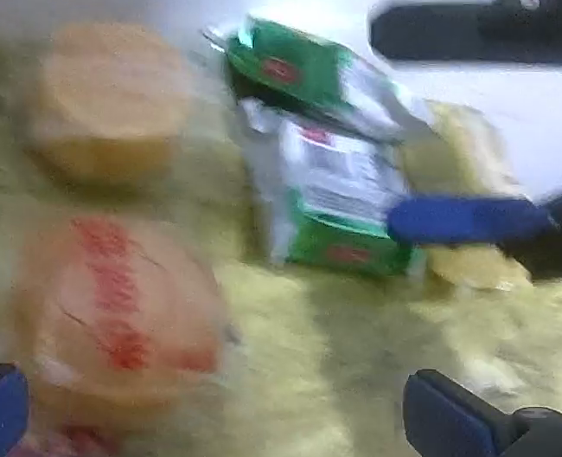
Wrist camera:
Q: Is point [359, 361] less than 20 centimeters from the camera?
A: No.
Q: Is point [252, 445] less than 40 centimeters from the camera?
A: Yes.
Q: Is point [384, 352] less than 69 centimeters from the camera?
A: Yes.
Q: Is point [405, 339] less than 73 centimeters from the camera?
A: Yes.
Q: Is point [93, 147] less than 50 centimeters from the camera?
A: Yes.
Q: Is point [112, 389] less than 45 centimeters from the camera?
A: Yes.
